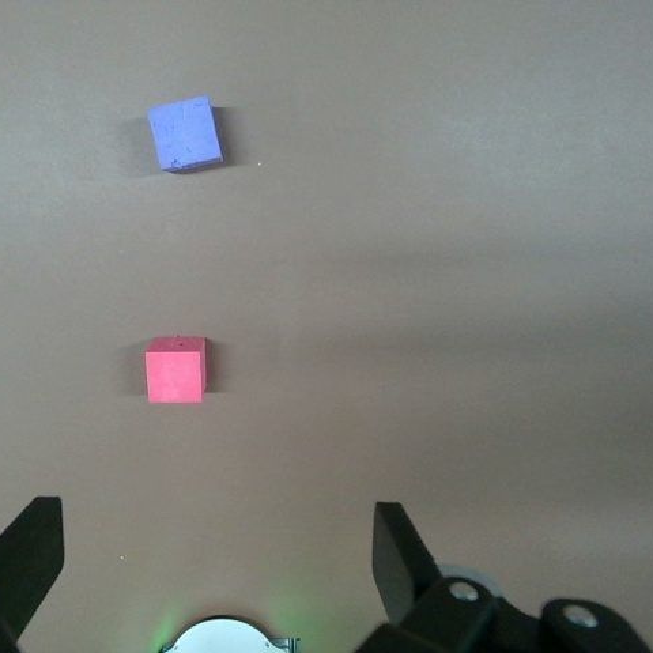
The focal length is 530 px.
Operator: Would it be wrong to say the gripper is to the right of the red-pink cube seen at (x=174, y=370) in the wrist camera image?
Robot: no
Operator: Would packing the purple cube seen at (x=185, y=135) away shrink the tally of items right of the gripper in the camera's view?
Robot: no
